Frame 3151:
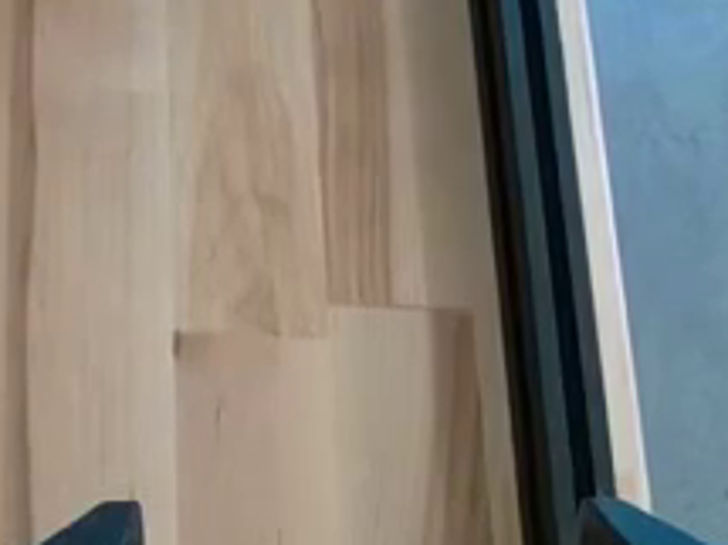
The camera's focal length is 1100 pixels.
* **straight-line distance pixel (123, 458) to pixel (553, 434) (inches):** 5
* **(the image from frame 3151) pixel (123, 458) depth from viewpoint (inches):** 11
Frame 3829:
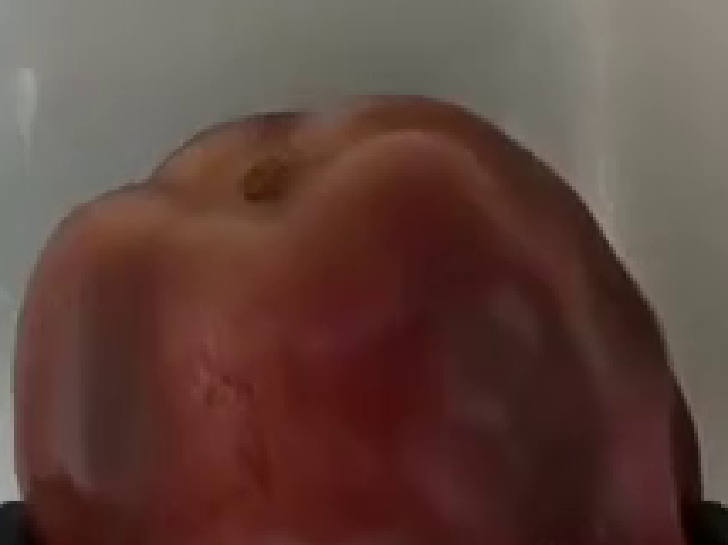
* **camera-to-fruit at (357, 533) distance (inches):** 3
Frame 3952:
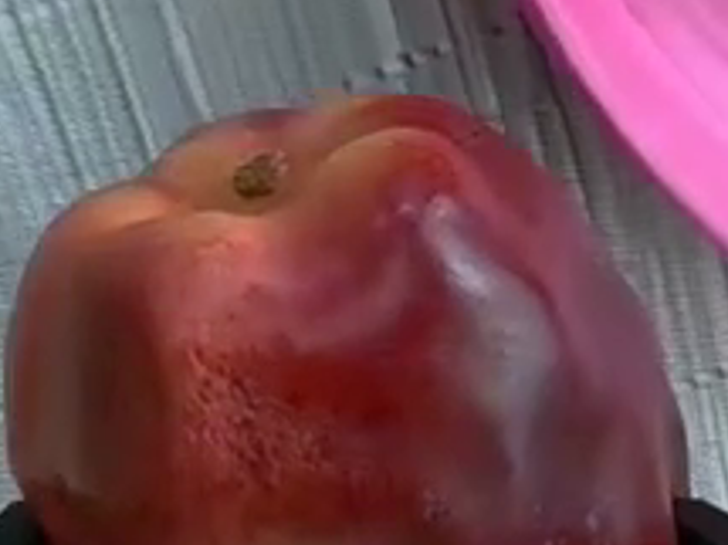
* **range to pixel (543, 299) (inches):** 3
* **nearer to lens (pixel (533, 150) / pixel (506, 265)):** pixel (506, 265)
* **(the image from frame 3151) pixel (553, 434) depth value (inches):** 12
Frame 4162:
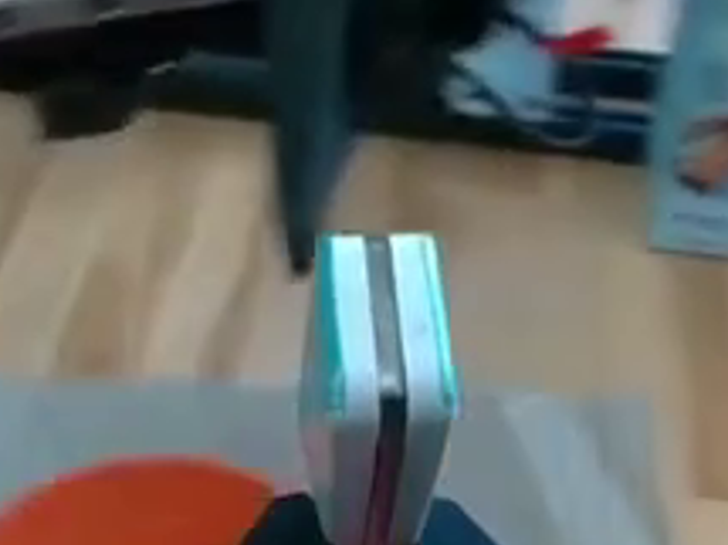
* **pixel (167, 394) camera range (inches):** 19
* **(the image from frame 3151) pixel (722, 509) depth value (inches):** 51
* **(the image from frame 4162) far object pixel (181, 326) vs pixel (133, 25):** pixel (181, 326)
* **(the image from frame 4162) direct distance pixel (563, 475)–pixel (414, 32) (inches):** 11
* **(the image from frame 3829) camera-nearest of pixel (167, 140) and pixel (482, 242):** pixel (482, 242)
